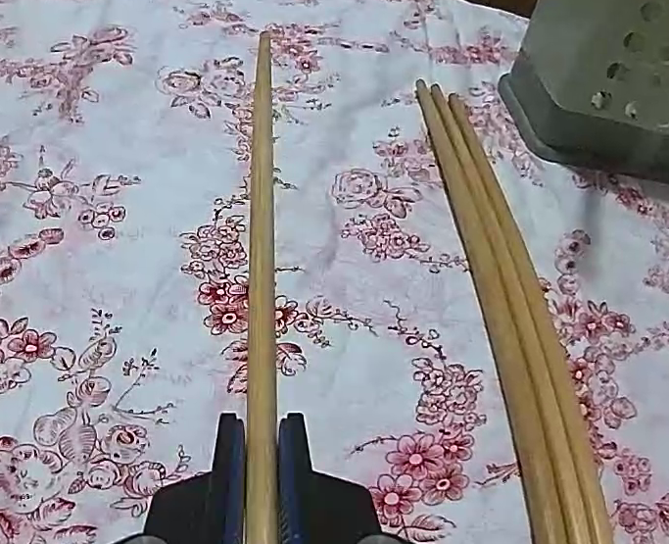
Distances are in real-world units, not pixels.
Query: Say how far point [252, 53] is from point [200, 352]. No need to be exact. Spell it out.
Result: fifteen centimetres
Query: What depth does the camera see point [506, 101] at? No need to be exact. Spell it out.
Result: twenty-six centimetres
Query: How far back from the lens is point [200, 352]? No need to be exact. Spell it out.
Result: fourteen centimetres
